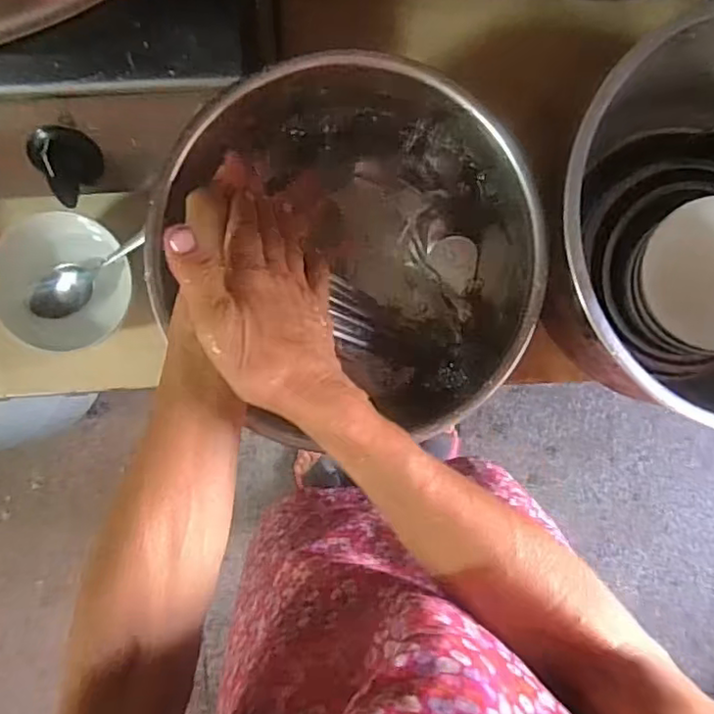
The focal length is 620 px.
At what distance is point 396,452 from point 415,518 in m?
0.04

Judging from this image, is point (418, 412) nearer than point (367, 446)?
No

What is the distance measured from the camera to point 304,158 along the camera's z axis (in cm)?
46.0

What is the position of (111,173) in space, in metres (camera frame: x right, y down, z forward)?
(-0.200, -0.149, 0.512)

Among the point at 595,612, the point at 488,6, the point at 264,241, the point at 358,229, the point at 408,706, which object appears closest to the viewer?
the point at 408,706

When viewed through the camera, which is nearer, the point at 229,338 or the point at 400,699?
the point at 400,699

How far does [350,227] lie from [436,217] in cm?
7.0

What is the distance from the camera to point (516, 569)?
31.1 centimetres

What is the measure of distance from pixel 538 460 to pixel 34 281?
3.569 feet

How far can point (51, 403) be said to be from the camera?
984 mm

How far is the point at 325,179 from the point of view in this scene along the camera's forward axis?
1.539ft

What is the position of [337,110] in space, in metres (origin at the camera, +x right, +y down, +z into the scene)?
(-0.014, -0.179, 0.457)

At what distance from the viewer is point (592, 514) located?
133.5 centimetres

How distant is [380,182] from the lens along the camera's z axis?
0.48m

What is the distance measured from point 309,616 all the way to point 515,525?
142mm

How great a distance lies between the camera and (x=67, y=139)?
0.47 meters

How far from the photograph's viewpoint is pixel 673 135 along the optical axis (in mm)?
486

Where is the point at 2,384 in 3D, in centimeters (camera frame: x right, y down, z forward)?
(-30.9, 2.4, 54.6)

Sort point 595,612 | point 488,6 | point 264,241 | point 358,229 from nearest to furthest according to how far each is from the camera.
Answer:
point 595,612
point 264,241
point 358,229
point 488,6

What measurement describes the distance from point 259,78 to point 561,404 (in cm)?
108.8

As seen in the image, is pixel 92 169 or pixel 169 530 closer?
pixel 169 530

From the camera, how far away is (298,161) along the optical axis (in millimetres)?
459

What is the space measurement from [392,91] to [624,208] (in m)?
0.20
